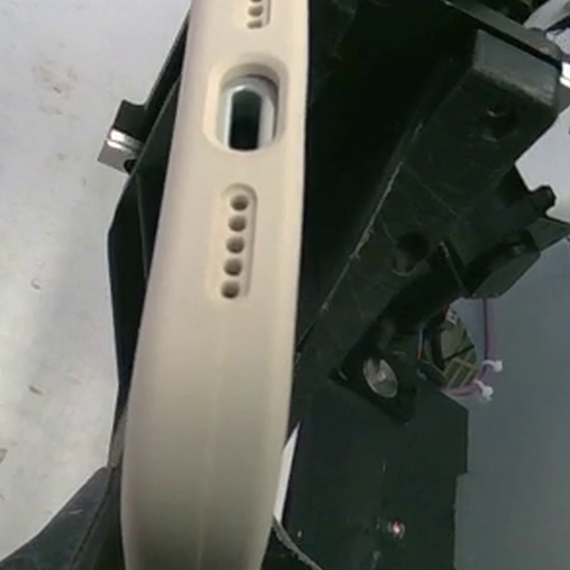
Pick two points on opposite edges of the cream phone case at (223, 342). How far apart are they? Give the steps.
Physical size ≈ 1.4 cm
Opposite edges: (141, 329), (294, 354)
Apparent size = √((294 - 141)² + (354 - 329)²) = 155 px
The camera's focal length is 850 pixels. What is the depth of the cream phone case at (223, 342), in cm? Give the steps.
Distance = focal length · physical size / apparent size = 850 · 1.4 / 155 = 7.7 cm
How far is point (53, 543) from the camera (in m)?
0.107
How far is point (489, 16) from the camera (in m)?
0.162
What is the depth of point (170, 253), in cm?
8.0
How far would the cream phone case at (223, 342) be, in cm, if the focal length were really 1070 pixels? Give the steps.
Distance = focal length · physical size / apparent size = 1070 · 1.4 / 155 = 9.7 cm
